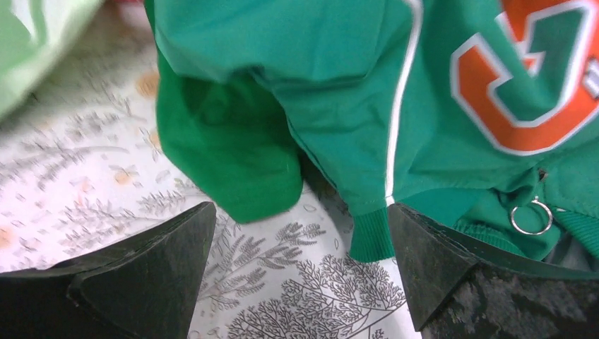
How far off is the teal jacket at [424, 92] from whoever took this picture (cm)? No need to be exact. 16 cm from the camera.
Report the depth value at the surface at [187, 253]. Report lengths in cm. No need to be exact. Somewhere near 12 cm.
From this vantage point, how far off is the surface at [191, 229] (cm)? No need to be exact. Depth: 12 cm.
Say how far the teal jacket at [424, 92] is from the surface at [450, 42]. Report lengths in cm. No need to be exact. Estimated: 3 cm.
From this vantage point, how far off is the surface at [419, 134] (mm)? The camera is 166 mm from the surface at [419, 134].
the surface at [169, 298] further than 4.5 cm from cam yes
